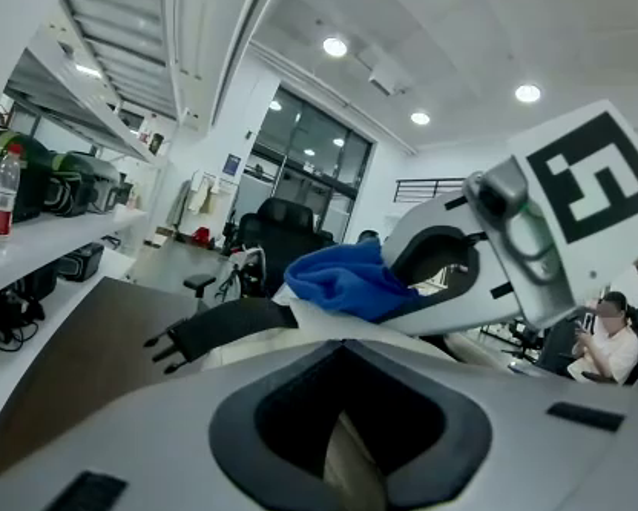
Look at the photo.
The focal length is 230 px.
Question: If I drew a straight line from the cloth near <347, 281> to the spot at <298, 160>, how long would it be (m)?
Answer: Around 6.12 m.

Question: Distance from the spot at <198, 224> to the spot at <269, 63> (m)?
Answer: Roughly 4.11 m in a straight line.

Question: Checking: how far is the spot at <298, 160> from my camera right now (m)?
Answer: About 5.71 m.

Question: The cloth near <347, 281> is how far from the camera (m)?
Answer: Maybe 0.14 m.

